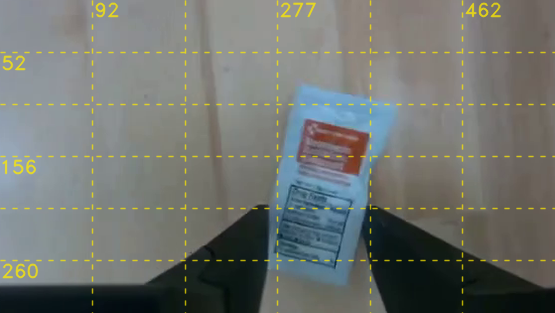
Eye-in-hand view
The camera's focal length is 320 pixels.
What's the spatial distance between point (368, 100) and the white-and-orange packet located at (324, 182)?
0.030 m.
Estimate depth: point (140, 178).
0.113 m.
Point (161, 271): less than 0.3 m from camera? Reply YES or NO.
YES.
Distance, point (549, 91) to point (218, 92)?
0.108 m.
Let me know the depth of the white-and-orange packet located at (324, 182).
0.104 m.
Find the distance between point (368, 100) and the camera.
0.104 m.
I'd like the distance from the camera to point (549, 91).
0.100 m.
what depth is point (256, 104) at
0.109 m.
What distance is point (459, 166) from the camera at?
0.103 m.
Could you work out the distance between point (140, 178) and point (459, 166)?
0.107 m.
